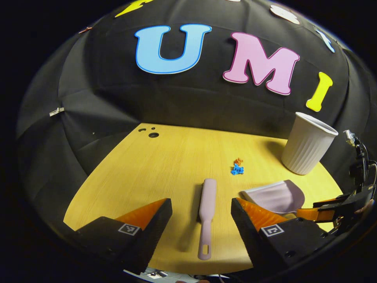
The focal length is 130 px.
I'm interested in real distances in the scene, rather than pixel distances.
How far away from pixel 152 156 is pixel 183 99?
320 mm

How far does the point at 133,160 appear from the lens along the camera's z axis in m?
0.421

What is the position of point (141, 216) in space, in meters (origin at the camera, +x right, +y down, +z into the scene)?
(-0.050, 0.084, 0.099)

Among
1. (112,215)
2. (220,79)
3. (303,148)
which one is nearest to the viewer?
(112,215)

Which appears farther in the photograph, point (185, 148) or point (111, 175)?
point (185, 148)

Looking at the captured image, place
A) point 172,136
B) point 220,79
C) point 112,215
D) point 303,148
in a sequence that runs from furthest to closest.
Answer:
point 172,136 → point 220,79 → point 303,148 → point 112,215

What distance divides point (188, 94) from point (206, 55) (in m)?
0.220

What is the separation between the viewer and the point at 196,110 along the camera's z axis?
595 mm

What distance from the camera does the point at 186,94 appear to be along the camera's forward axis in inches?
20.86

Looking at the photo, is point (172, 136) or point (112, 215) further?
point (172, 136)

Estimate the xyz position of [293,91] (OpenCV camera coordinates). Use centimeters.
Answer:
(50.4, -28.8, 40.8)

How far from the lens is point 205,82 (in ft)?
1.575

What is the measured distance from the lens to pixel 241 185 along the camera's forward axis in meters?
0.344

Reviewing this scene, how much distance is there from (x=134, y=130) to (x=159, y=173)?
14.10 inches

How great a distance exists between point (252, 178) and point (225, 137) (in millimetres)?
304

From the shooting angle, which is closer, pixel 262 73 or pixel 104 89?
pixel 262 73

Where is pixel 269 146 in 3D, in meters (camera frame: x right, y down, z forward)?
(0.435, 0.026, 0.575)

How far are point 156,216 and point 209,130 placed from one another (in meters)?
0.609

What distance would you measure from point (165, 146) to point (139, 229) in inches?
17.81

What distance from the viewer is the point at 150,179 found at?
0.355m

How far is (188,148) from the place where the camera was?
516 mm

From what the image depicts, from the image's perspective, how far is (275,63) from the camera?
1.124 feet

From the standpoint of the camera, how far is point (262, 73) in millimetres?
394
